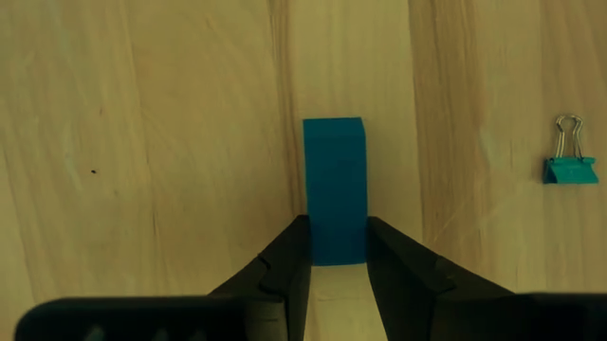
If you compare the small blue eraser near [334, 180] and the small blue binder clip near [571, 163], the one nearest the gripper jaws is the small blue eraser.
